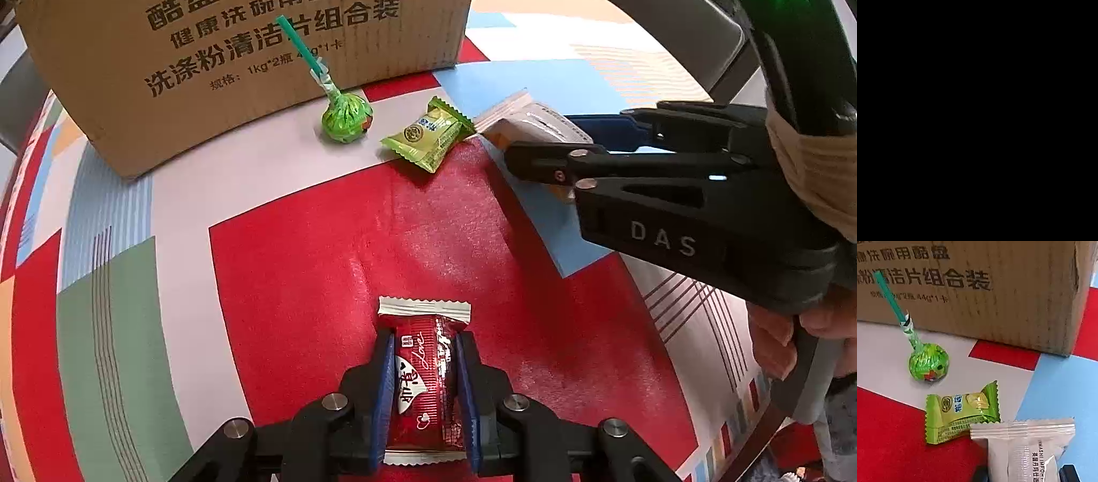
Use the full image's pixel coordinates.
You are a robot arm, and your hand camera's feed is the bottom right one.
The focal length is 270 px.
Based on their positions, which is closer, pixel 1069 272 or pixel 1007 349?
pixel 1069 272

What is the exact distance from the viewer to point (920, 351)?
0.160m

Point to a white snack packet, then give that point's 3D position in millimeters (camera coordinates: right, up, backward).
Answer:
(1025, 480), at (17, -45, -92)

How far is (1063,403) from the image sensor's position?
14.4 cm

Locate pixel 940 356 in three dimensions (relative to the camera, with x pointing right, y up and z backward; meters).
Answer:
(-0.023, 0.003, -0.162)

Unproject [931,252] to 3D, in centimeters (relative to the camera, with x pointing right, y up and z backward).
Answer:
(-2.7, 6.0, -13.5)

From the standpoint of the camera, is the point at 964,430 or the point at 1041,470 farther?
the point at 964,430

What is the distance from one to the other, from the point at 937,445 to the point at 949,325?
82mm

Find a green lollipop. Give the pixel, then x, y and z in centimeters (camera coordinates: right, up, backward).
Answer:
[928,364], at (-2.9, -0.1, -15.8)

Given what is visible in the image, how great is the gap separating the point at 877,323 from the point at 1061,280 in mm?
170

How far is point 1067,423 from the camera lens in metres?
0.113

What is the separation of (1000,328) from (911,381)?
0.069m

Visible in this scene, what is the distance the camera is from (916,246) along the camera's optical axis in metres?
0.135

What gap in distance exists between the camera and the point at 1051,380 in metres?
0.155

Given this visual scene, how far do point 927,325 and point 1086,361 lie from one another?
0.374 ft

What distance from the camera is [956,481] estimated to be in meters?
0.128

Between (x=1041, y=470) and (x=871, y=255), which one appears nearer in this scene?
(x=1041, y=470)

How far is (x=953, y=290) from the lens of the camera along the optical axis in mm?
153

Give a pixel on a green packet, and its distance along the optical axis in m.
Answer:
[963,411], 0.139 m

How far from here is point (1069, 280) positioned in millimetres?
114
